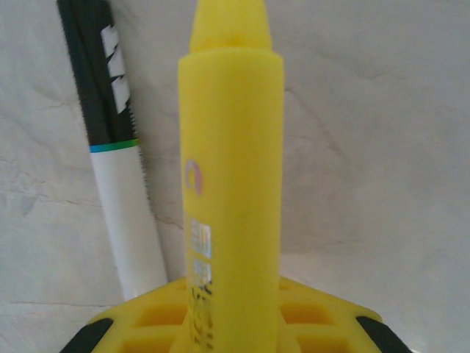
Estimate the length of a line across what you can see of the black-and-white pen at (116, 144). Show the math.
Actual span: about 1.5 cm
Opposite edges: (91, 150), (138, 140)
Span in the image = sqrt((138 - 91)^2 + (150 - 140)^2) = 48 px
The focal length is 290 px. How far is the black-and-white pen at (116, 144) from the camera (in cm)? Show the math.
Distance from the camera = focal length * actual span / span in the image = 290 * 1.5 / 48 = 9.1 cm
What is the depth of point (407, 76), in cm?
8.3
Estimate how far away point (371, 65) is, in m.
0.084
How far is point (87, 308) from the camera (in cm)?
12.6
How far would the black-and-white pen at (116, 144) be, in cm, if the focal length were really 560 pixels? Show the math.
Distance from the camera = focal length * actual span / span in the image = 560 * 1.5 / 48 = 17.5 cm
